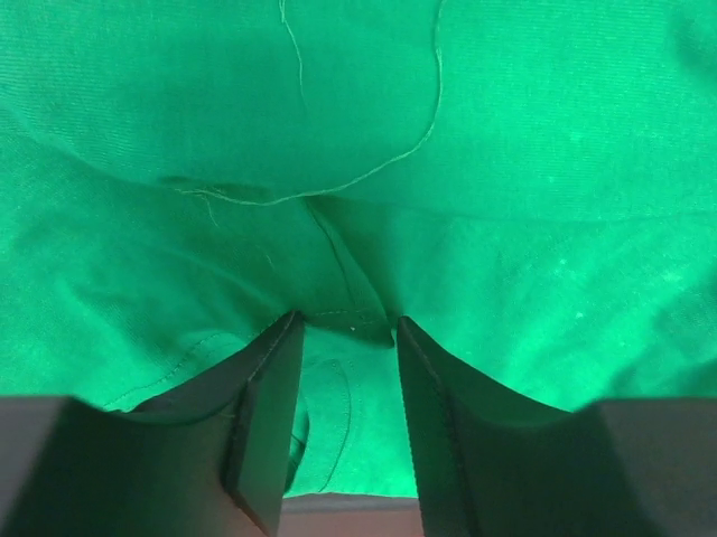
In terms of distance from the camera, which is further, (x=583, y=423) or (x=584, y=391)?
(x=584, y=391)

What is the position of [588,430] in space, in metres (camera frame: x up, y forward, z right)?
(-0.012, 0.034, 0.019)

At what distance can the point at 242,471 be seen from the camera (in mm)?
72

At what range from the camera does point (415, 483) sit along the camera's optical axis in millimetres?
101

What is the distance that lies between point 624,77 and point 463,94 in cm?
3.8

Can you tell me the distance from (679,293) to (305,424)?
15.1 cm

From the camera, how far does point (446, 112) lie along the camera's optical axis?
0.10 m

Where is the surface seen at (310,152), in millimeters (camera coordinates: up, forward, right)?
(29, 107, -9)

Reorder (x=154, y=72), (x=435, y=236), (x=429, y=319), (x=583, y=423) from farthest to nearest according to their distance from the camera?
(x=429, y=319), (x=435, y=236), (x=154, y=72), (x=583, y=423)

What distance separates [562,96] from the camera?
10.4cm

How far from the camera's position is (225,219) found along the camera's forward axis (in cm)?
11.9

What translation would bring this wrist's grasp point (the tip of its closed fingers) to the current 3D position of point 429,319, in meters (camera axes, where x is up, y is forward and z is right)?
(0.002, 0.003, 0.029)

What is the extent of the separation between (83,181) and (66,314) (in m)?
0.05

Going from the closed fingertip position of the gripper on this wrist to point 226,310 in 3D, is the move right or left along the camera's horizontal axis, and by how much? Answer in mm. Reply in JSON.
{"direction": "left", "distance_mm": 38}

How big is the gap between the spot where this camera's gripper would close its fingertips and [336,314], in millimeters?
6

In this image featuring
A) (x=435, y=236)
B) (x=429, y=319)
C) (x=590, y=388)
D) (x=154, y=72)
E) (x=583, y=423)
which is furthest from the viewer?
(x=590, y=388)

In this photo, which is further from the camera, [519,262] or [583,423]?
[519,262]

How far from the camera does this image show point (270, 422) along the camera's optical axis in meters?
0.10

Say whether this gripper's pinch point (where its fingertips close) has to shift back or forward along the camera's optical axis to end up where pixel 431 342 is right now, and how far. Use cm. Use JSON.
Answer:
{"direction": "back", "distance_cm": 3.4}

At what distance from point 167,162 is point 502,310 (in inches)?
4.50

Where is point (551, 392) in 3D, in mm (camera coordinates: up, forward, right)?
(-51, 186, 86)

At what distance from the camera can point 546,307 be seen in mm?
152

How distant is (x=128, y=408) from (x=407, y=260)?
118 mm

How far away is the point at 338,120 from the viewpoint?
0.10m

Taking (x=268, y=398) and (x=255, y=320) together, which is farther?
(x=255, y=320)

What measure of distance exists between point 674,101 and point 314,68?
8.8cm

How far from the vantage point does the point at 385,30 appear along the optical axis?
9.2cm
